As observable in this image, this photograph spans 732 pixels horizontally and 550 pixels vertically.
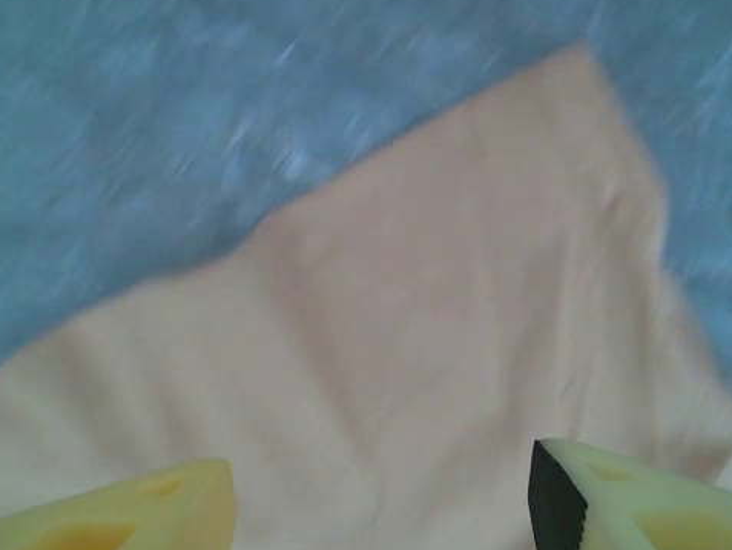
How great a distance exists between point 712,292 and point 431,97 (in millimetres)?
100

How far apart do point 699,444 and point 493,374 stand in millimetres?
66

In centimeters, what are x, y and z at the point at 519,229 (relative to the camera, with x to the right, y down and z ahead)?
(4.4, -1.3, 17.3)

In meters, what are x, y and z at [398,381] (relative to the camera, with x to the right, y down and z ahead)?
(0.009, 0.031, 0.177)

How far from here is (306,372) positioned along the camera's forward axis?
17.7cm

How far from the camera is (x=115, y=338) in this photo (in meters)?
0.175

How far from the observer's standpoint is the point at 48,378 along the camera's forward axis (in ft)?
0.579

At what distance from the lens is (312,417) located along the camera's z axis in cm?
17.8

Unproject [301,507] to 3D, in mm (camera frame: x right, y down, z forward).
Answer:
(-19, 68, 181)

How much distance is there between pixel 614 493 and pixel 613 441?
0.392 ft

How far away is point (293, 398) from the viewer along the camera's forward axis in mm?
178

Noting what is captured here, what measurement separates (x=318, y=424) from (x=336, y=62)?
104 mm

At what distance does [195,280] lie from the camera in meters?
0.174

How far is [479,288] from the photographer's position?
0.175 meters

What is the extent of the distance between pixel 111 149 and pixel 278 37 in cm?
5.7

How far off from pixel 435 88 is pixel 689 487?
0.126 m

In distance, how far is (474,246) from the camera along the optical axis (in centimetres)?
17.4

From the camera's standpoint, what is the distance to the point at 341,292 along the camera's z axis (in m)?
0.175
